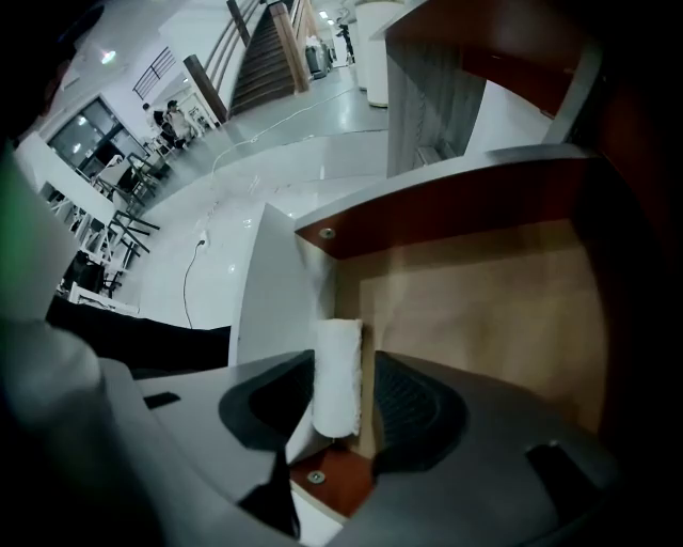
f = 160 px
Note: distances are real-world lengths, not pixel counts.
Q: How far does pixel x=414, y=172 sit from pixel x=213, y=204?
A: Somewhere around 64.9 inches.
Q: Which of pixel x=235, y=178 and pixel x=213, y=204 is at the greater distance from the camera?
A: Pixel x=213, y=204, I'd say.
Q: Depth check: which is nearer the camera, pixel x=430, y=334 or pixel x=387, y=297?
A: Pixel x=430, y=334, it seems.
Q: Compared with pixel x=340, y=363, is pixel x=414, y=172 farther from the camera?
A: No
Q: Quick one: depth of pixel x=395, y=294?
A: Its depth is about 4.6 inches.
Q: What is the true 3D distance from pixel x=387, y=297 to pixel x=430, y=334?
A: The distance is about 1.6 inches.
